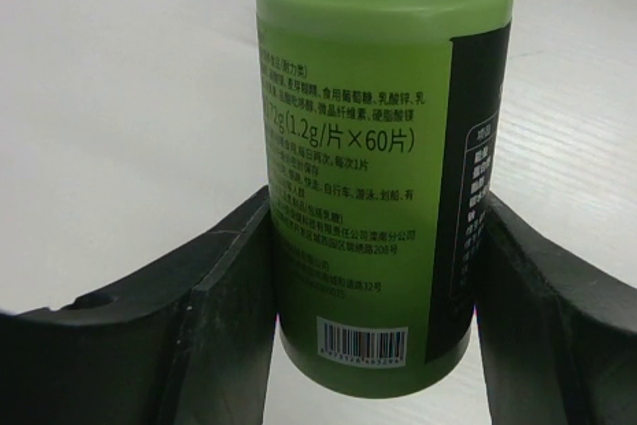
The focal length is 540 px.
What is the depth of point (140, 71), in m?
0.35
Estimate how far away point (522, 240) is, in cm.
10.5
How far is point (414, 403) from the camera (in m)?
0.29
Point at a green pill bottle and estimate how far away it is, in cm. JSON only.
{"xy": [380, 148], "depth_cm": 9.2}
